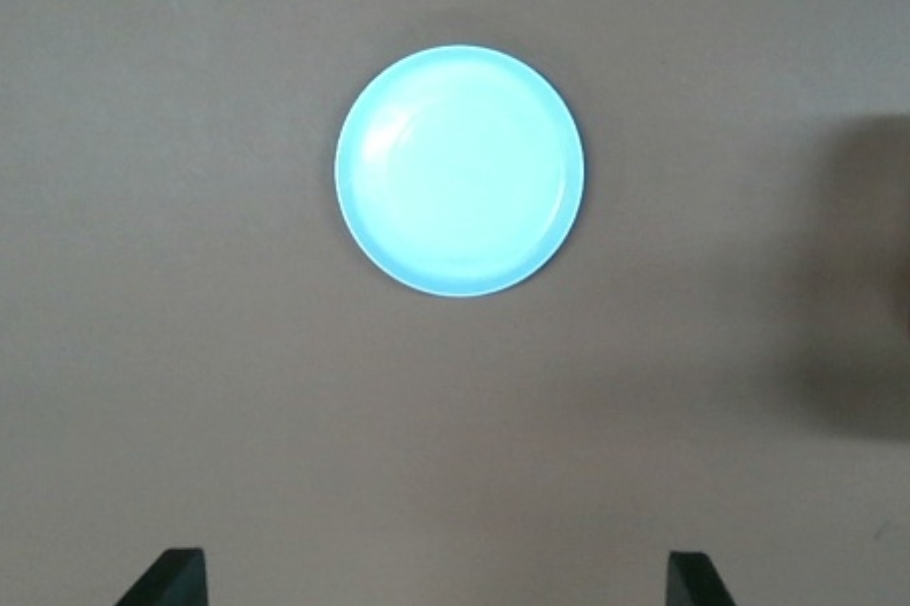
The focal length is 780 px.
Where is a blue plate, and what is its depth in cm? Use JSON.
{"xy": [460, 152], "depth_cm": 59.0}
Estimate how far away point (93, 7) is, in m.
0.582
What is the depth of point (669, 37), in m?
0.584
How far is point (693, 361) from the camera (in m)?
0.622
